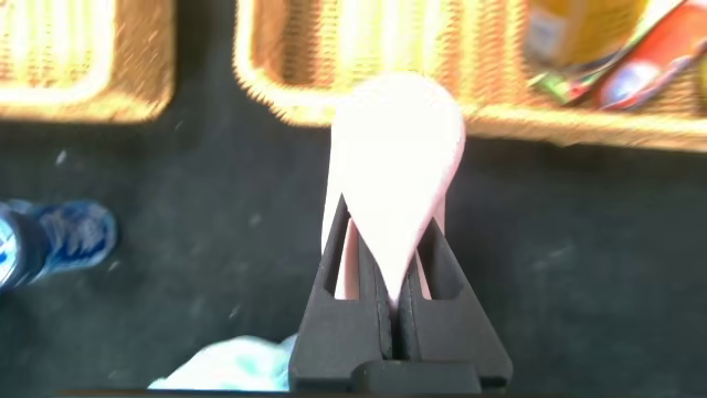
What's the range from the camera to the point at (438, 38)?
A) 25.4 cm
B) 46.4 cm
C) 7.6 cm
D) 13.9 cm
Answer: A
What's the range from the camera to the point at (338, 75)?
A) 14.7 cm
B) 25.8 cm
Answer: B
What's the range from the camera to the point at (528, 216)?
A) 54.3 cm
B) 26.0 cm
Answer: B
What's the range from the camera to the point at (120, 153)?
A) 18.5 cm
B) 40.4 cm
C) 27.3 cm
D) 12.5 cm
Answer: C
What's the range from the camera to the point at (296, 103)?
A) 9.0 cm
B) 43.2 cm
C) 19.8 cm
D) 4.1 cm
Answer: C
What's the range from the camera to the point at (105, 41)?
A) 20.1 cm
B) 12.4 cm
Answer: A
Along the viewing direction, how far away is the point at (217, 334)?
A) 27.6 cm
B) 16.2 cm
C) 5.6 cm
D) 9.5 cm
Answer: A
